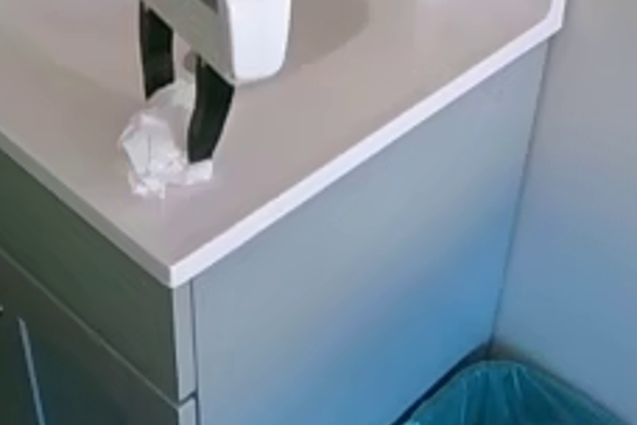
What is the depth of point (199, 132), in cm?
76.9
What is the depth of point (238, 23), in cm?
67.8
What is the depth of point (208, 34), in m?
0.71
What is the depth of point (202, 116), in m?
0.76
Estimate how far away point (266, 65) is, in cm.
70.2
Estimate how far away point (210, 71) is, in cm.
73.7
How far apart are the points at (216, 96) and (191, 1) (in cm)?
7.1
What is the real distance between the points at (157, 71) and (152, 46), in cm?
2.3
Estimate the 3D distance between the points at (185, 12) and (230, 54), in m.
0.07
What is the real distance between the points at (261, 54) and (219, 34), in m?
0.03
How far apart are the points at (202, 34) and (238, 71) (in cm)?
4.3
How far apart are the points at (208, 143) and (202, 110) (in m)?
0.04
